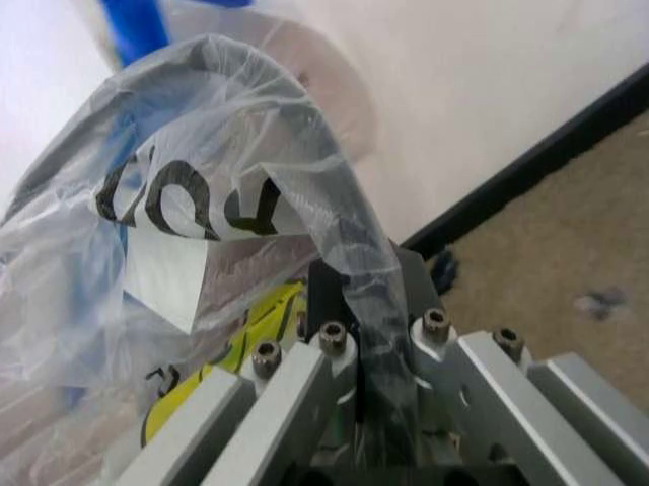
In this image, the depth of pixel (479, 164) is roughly 0.453m.
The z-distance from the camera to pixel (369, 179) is 0.453m.
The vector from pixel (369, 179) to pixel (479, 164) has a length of 0.153m.
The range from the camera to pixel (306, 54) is 0.358m.
